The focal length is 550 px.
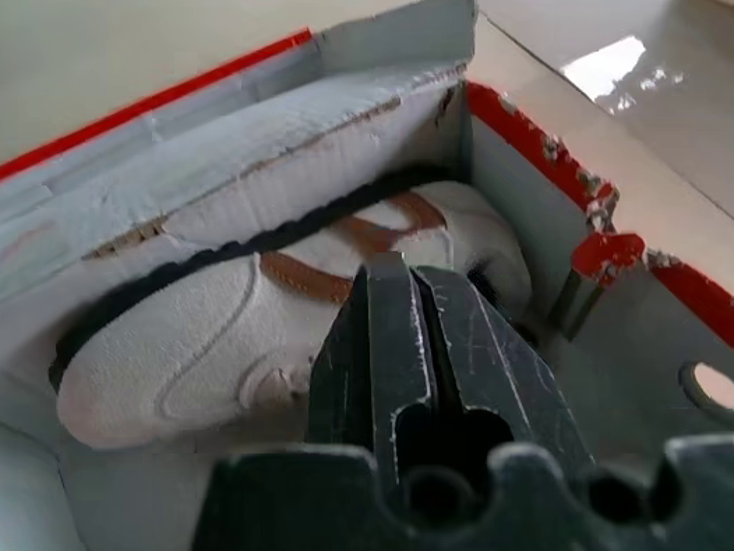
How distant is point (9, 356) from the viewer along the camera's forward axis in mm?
144

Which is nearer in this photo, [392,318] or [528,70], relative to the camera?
[392,318]

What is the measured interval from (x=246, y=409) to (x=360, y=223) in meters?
0.06

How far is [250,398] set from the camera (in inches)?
5.67

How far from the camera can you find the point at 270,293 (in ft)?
0.47

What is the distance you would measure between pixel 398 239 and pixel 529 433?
97 millimetres

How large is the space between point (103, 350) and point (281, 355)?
0.04 m

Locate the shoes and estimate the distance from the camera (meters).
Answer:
[208,336], 0.138 meters

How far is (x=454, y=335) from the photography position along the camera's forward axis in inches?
2.83

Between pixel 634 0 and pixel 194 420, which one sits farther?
pixel 634 0

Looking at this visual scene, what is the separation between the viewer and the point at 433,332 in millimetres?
75

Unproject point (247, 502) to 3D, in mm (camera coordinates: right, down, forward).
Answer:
(-12, 22, 55)

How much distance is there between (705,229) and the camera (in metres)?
0.21

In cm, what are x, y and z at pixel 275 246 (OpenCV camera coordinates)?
(-2.6, -0.9, 15.9)

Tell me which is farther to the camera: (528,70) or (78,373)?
(528,70)

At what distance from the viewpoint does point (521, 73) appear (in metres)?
0.27

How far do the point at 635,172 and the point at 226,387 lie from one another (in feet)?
0.61

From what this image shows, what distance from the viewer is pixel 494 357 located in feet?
0.23
